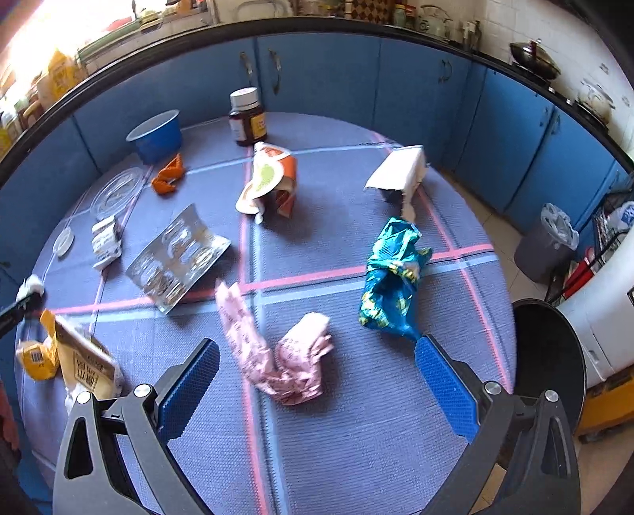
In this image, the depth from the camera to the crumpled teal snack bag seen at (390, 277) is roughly 134 millimeters.
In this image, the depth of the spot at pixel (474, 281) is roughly 157 millimeters.
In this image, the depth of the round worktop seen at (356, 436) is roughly 107 millimeters.
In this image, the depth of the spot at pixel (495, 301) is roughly 146 millimeters.
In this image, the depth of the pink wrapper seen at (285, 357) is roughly 120 millimeters.
